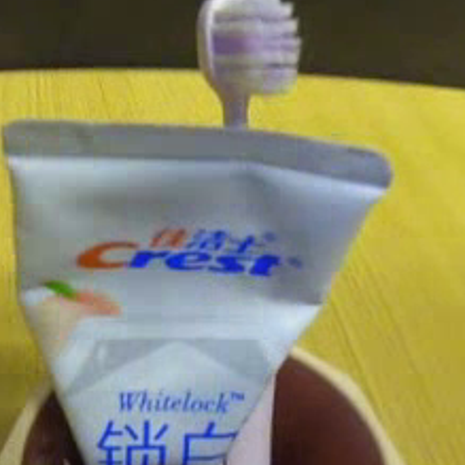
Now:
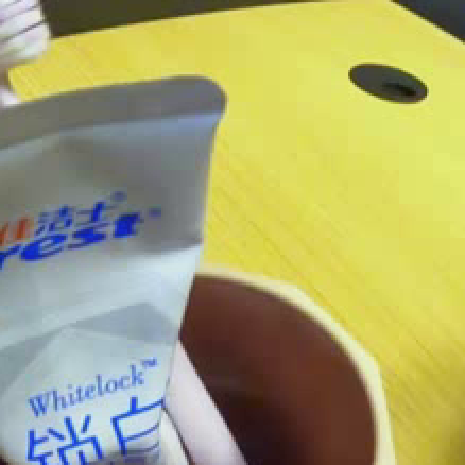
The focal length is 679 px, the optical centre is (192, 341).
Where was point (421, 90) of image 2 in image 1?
out of view
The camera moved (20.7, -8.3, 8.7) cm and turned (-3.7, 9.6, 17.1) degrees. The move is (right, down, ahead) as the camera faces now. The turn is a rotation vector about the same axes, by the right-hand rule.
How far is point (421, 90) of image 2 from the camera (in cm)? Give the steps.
In image 1: out of view, so can't triangulate
Depth by eye ~ 40.7 cm
